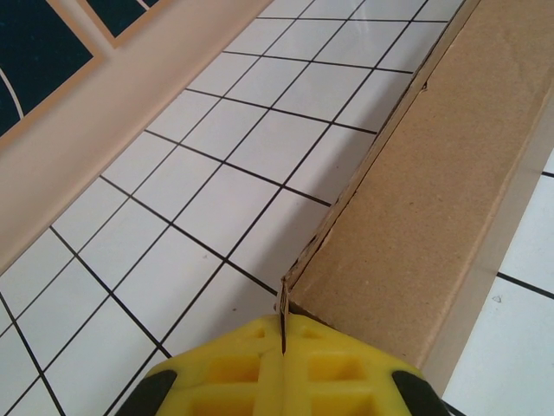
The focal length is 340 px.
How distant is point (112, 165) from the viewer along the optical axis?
52.1 cm

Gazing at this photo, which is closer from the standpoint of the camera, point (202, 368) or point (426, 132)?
point (202, 368)

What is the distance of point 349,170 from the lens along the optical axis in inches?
13.83

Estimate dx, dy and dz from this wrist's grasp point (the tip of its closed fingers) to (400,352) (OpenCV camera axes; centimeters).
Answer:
(3.5, 0.8, 0.6)

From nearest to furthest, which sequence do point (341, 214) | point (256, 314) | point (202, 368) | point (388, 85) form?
point (202, 368) < point (341, 214) < point (256, 314) < point (388, 85)

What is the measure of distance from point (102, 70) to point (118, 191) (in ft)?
0.63

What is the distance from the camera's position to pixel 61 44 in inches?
18.27

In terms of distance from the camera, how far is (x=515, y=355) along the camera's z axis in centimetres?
21.6

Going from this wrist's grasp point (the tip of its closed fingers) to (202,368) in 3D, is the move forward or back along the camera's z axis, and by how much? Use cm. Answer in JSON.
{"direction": "back", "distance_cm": 2.7}

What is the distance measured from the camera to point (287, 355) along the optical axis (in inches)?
2.76

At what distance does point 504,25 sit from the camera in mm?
161

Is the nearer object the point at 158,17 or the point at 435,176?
the point at 435,176

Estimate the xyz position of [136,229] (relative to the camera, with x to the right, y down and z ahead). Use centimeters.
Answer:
(-17.1, 2.4, 41.9)

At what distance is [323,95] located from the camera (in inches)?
17.06

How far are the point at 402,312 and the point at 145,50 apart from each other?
1.900 feet

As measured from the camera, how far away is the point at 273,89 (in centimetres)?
48.0

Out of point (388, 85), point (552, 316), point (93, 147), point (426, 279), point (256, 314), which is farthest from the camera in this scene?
point (93, 147)

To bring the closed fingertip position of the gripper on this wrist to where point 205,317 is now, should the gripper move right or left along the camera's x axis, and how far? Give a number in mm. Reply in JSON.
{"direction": "left", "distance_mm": 66}

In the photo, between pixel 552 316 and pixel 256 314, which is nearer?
pixel 552 316

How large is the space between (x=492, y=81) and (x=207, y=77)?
0.50 metres

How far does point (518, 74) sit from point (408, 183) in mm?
71

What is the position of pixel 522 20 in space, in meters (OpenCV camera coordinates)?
(0.116, -0.089, 0.160)

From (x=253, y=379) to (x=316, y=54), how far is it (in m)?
0.50

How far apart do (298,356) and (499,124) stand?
124 millimetres

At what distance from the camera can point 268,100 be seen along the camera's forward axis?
0.47m

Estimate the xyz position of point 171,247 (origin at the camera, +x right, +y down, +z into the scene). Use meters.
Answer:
(-0.115, 0.042, 0.381)

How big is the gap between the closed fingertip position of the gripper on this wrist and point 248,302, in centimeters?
22.1
